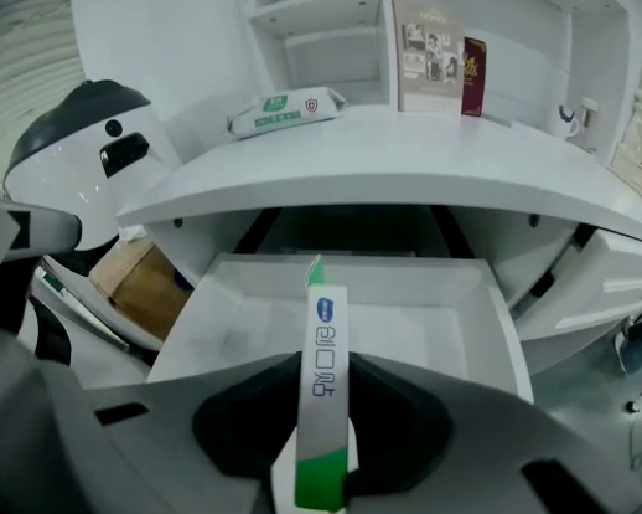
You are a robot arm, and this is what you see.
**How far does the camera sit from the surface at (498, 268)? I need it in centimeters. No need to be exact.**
approx. 17cm

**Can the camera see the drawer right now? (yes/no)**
yes

